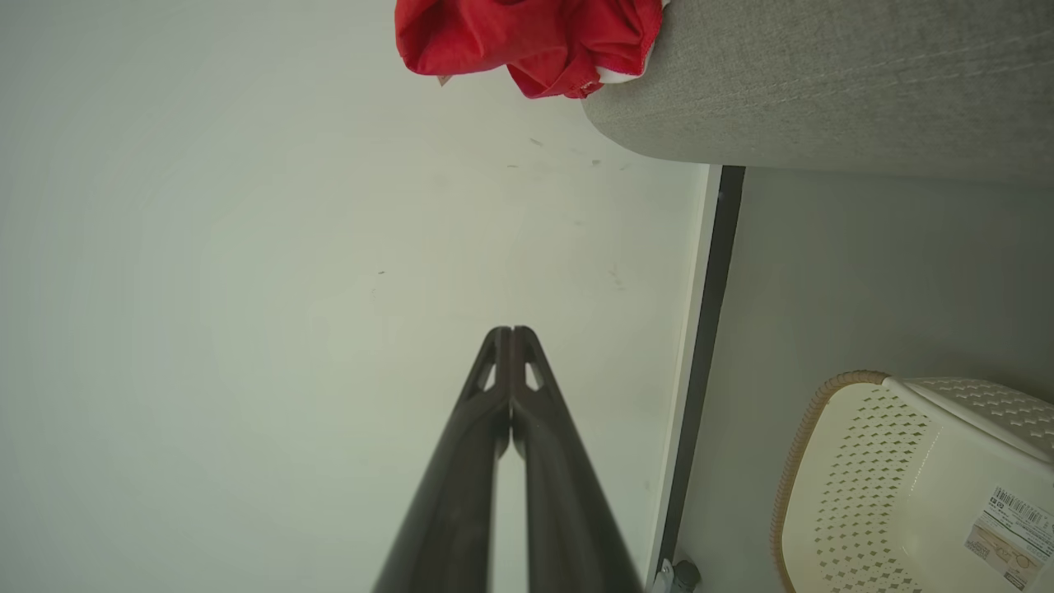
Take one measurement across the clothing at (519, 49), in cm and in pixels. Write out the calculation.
Physical span ≈ 14.9 cm
Edge pixels: (398, 49), (650, 49)
Apparent span = 650 - 398 = 252 px
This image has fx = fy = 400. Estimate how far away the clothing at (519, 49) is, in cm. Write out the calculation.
Depth = focal length × physical span / apparent span = 400 × 14.9 / 252 = 23.7 cm
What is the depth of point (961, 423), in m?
0.26
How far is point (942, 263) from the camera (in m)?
0.37
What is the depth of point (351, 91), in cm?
51.3
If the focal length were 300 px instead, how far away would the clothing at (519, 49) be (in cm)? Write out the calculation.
Depth = focal length × physical span / apparent span = 300 × 14.9 / 252 = 17.7 cm
